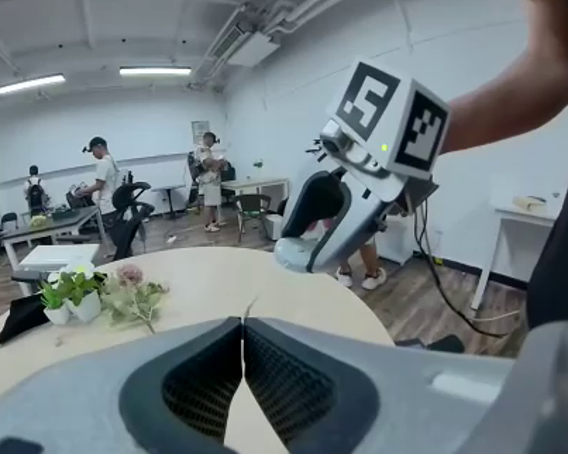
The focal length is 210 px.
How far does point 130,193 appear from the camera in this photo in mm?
870

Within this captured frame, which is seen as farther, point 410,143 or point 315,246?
point 315,246

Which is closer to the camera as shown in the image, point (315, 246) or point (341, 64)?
point (315, 246)

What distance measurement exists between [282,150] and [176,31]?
277.2 centimetres

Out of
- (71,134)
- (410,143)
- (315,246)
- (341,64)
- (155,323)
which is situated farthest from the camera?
(71,134)

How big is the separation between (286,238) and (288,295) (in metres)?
0.30

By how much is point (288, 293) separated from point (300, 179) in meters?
0.34

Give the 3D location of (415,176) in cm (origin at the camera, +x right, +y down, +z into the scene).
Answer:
(10.8, -3.9, 16.3)

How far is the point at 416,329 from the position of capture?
1.44m

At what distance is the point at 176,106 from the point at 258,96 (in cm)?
200.0

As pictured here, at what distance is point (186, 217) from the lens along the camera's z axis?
430.0 centimetres

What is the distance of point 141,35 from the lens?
7.232ft

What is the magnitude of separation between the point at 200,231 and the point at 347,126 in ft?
11.76

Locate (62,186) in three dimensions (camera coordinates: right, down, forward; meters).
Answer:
(-4.553, -0.788, 2.940)

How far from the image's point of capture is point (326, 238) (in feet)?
0.69

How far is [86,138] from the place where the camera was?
2990 millimetres

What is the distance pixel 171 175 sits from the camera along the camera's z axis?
435.2 centimetres

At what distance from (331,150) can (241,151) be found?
15.558 ft

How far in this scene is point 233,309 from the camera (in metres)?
0.46

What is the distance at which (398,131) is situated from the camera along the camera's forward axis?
13.3 cm

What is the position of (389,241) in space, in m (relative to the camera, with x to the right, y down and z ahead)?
(1.150, 0.167, 2.280)

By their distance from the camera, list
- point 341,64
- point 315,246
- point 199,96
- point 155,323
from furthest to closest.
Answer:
point 199,96
point 341,64
point 155,323
point 315,246

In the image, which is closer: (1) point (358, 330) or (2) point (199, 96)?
(1) point (358, 330)
